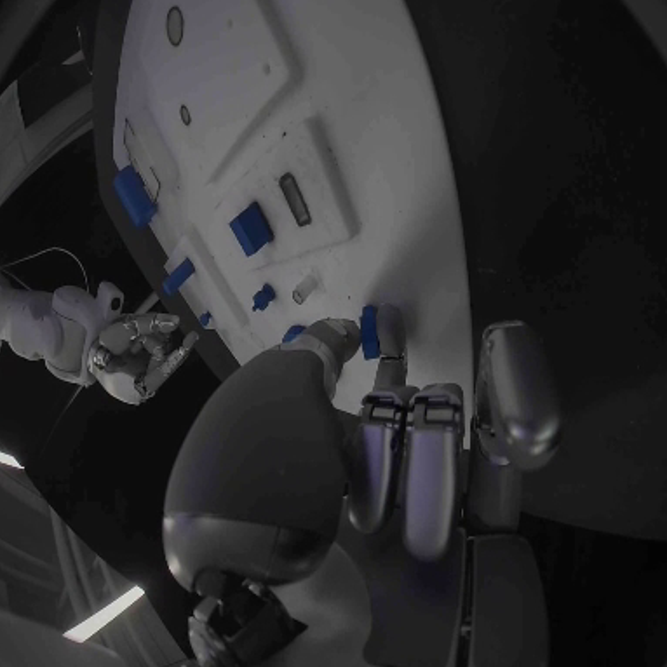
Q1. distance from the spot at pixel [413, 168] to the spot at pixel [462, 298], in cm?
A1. I'd say 5.6 cm.

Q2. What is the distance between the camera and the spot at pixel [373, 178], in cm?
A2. Its depth is about 10.0 cm.

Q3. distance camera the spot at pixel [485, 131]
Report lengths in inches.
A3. Roughly 2.6 in from the viewpoint.

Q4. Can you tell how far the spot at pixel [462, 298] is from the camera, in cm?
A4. Its depth is about 10.9 cm.

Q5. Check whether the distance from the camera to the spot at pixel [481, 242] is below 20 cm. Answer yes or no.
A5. yes

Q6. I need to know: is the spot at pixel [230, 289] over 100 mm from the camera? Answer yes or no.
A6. yes

